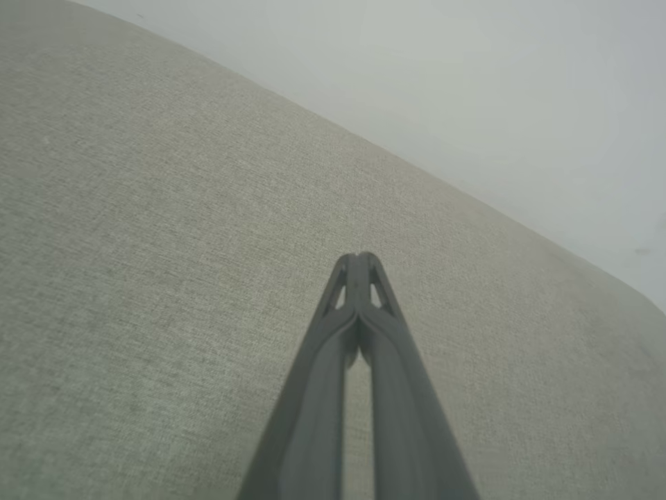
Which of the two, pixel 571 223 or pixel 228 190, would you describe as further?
pixel 571 223

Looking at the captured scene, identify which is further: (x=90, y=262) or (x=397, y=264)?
(x=397, y=264)

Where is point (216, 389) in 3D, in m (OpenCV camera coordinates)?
(-0.057, 0.068, 0.176)

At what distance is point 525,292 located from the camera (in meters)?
0.346

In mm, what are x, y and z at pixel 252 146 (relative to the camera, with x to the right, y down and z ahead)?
(-72, -95, 316)

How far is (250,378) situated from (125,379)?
5.5 centimetres

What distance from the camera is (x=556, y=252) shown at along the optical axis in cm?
46.7

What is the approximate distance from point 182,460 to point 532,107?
0.675 metres

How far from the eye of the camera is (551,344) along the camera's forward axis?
0.306 m

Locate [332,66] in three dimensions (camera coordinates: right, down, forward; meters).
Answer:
(-0.001, -0.315, 0.570)

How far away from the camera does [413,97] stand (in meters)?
0.580

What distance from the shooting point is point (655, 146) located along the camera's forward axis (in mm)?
559

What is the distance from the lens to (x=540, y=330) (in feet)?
1.028

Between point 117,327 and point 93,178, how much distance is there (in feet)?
0.349

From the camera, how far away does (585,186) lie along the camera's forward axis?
63.7cm

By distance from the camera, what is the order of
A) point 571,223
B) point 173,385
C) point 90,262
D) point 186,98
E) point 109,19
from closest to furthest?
point 173,385
point 90,262
point 186,98
point 109,19
point 571,223

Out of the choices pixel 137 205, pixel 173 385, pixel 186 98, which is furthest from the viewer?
pixel 186 98

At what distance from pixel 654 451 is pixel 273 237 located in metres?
0.393

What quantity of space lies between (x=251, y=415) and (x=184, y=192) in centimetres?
15.4

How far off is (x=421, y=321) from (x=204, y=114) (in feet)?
0.867

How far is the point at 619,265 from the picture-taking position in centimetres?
75.4

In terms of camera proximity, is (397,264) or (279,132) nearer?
(397,264)

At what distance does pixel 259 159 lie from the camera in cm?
30.7
